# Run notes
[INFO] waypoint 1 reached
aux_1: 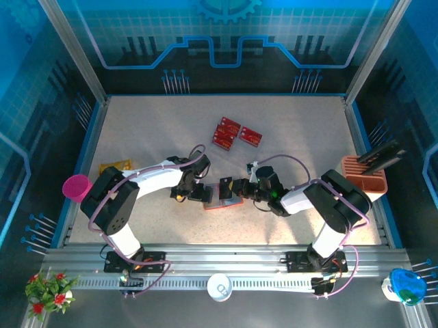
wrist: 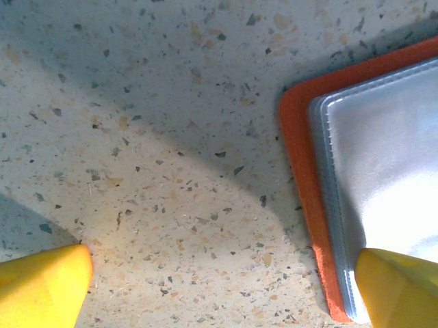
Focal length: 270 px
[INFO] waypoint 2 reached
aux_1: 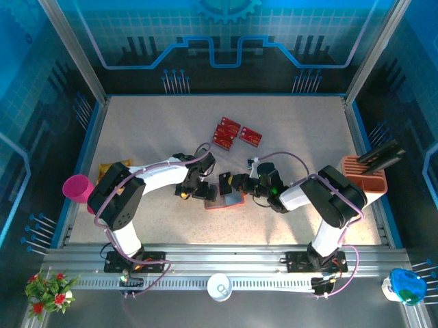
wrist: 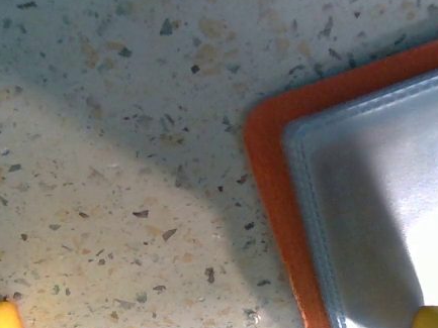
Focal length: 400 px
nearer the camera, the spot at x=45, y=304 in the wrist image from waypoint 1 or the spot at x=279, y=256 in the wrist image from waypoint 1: The spot at x=45, y=304 in the wrist image from waypoint 1.
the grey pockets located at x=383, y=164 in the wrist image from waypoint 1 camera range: 8.0 centimeters.
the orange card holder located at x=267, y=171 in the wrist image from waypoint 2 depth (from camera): 8.0 centimeters.
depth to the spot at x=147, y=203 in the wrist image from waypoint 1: 8.6 centimeters.
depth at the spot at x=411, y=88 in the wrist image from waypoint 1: 7.1 centimeters.
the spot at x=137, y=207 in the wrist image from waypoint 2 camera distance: 8.2 centimeters.
